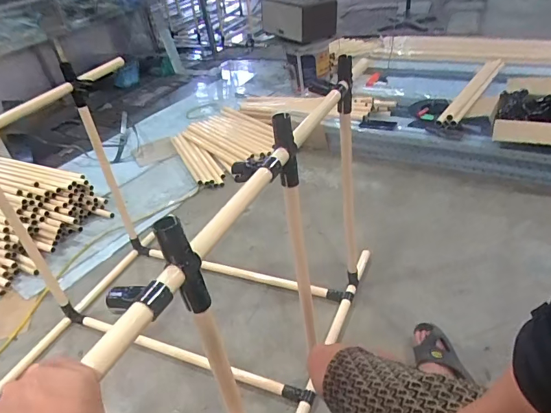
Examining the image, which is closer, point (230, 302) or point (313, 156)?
point (230, 302)

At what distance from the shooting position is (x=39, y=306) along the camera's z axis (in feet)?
4.647

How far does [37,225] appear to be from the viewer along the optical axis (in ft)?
5.358

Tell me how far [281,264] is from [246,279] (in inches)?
5.83

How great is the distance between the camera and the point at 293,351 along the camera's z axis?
1187 mm

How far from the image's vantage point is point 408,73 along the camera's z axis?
8.867 ft

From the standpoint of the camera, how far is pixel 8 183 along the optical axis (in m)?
1.681

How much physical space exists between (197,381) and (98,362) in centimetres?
79.3

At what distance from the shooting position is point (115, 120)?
2.428 m

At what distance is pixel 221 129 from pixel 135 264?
96.3 cm

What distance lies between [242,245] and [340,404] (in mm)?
960

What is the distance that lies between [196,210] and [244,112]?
817mm

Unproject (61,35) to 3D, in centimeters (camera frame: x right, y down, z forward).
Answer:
(-127.2, -101.4, 251.6)

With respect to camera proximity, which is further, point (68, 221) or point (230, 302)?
point (68, 221)

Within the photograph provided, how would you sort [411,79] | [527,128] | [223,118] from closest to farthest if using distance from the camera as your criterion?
1. [527,128]
2. [223,118]
3. [411,79]

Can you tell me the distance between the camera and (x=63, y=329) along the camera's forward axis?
1354mm

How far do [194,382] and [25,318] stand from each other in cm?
65.0

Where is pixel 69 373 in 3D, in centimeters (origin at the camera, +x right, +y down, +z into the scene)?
(-17.8, 14.4, 36.6)

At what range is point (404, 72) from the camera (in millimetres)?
2716

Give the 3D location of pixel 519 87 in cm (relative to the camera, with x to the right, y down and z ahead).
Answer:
(106.2, -51.8, 184.5)

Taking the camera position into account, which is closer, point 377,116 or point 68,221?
point 68,221

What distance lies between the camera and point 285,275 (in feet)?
4.727

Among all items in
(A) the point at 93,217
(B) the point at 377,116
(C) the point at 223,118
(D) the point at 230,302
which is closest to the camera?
(D) the point at 230,302
